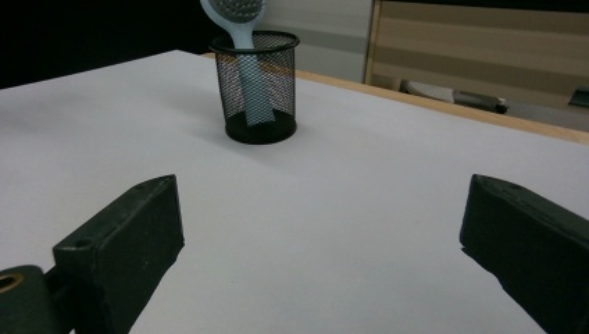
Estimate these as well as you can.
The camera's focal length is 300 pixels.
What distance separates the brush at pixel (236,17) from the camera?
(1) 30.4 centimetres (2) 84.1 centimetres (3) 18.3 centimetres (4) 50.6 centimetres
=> (1) 30.4 centimetres
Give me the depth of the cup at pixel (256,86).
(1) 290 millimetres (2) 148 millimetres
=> (1) 290 millimetres
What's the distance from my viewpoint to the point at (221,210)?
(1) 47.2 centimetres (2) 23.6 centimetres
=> (2) 23.6 centimetres
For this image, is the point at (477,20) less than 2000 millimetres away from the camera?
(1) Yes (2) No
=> (1) Yes
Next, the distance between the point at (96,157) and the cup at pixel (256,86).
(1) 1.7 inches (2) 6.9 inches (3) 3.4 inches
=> (2) 6.9 inches
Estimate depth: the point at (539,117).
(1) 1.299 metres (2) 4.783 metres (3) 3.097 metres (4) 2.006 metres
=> (1) 1.299 metres
